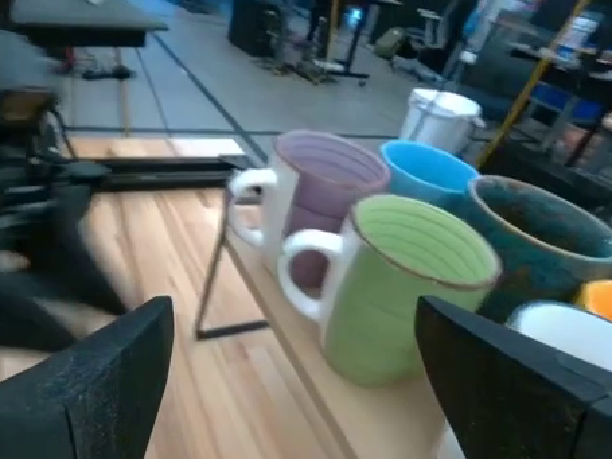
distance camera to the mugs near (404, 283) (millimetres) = 223
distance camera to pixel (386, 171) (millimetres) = 323
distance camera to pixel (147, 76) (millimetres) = 3455
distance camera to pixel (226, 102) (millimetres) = 3448
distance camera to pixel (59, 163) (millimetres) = 232
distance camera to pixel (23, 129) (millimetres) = 188
